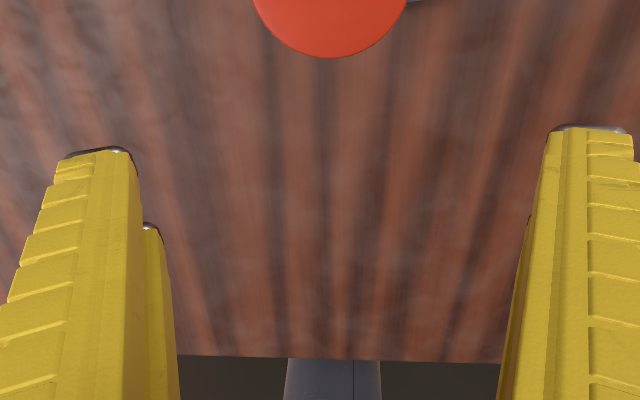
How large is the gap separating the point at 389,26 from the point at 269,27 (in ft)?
0.15

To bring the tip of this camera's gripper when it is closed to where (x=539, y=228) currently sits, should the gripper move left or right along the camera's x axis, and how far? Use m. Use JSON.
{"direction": "right", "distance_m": 0.040}

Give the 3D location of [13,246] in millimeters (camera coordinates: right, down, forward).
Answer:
(-295, 45, 432)

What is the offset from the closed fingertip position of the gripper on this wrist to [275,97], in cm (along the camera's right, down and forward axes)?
(-3.7, -7.3, 18.2)

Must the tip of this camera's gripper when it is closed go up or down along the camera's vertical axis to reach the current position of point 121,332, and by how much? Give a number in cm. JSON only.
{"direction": "down", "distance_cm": 2.6}

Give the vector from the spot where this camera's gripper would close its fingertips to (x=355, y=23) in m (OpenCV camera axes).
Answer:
(0.009, -0.065, 0.025)

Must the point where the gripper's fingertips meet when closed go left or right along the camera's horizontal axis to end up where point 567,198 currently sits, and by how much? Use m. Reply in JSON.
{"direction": "right", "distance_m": 0.049}

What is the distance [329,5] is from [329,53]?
1.8 cm

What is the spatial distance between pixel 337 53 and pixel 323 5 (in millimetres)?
19

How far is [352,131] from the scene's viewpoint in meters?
0.34

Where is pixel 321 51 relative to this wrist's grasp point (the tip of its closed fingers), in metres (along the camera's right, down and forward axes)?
(-0.004, -0.057, 0.032)

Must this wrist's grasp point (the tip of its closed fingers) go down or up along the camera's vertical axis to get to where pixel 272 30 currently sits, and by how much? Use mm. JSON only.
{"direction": "up", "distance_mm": 64}

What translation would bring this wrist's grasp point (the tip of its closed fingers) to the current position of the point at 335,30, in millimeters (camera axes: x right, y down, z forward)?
(1, -63, 27)

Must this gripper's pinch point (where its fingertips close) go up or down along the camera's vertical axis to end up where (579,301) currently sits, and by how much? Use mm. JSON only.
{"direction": "down", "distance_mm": 19}

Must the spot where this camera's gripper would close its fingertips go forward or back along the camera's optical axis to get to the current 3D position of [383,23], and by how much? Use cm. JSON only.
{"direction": "forward", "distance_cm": 2.4}

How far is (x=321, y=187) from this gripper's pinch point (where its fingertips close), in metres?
0.23

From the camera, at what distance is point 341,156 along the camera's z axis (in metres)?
0.35

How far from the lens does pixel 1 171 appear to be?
1.251ft

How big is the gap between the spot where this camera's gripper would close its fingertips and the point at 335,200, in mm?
232

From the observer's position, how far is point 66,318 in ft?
0.26
